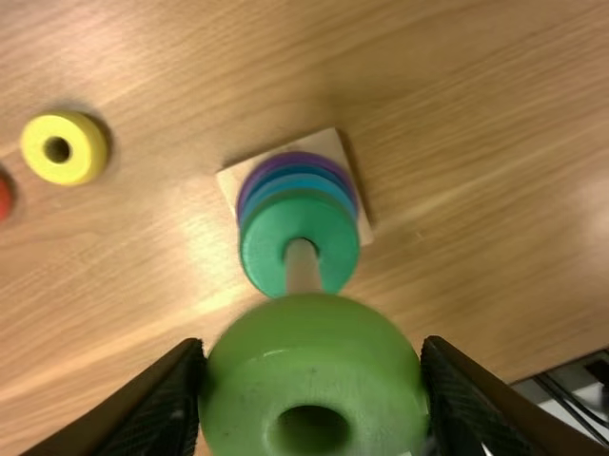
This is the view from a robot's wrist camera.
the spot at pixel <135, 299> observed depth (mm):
287
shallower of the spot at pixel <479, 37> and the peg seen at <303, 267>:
peg seen at <303, 267>
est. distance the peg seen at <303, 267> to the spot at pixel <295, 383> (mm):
73
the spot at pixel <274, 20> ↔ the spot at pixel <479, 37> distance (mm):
134
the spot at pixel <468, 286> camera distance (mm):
295
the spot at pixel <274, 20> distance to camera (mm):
234
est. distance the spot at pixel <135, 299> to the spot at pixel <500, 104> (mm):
304
